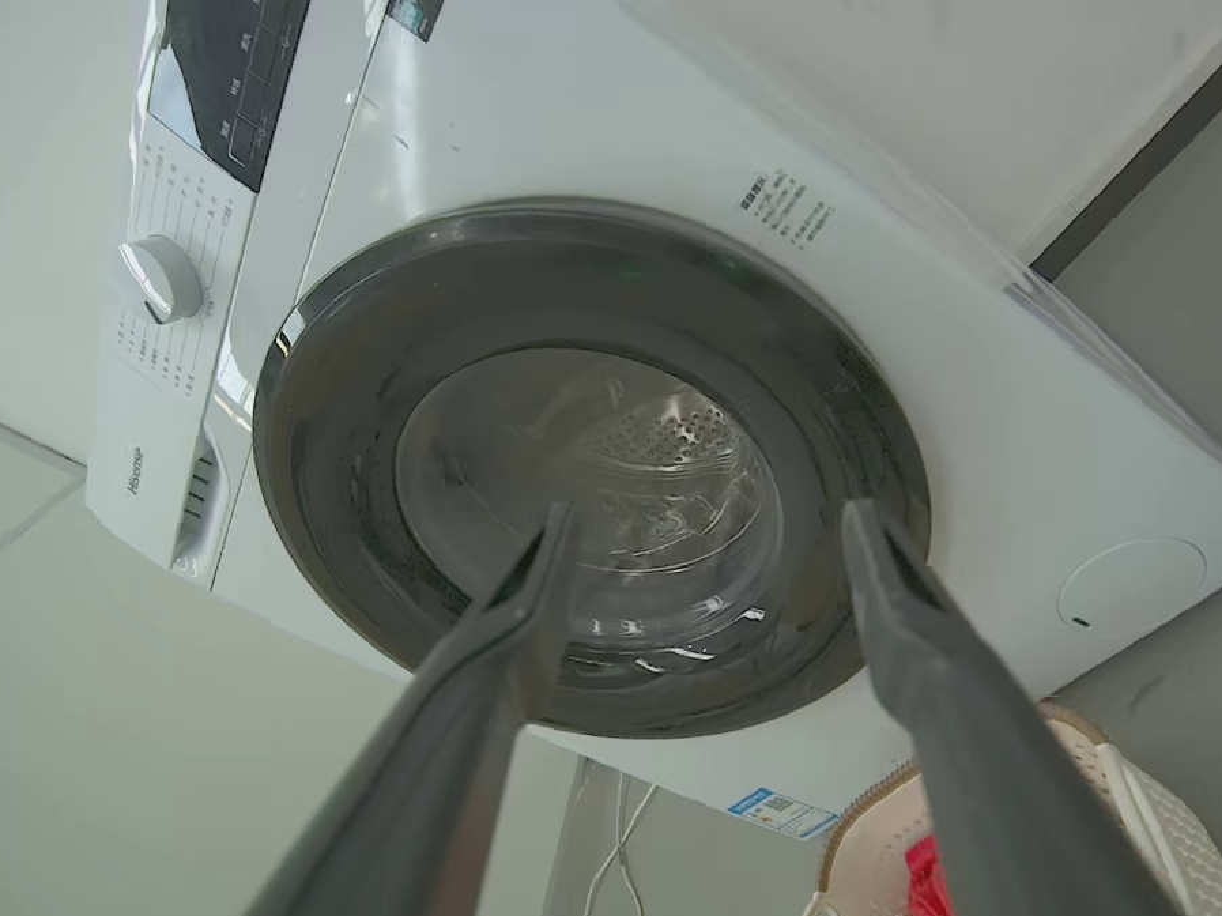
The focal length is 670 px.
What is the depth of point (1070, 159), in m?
0.882
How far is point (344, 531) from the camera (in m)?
0.522
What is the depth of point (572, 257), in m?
0.365
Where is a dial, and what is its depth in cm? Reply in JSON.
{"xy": [163, 278], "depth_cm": 42.7}
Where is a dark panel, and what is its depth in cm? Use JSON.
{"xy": [232, 74], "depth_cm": 36.8}
